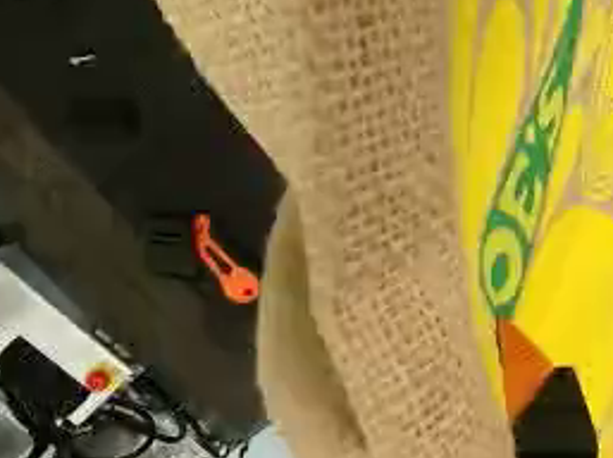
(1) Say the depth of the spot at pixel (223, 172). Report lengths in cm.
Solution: 65.0 centimetres or so.
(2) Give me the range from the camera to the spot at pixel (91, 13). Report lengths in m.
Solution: About 0.644 metres from the camera.
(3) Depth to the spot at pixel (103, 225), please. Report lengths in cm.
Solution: Roughly 70.4 centimetres.
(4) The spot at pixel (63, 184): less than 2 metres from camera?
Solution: yes
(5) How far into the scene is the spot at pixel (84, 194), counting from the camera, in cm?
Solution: The camera is 70.0 centimetres from the spot at pixel (84, 194).
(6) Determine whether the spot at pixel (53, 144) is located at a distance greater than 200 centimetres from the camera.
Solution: no
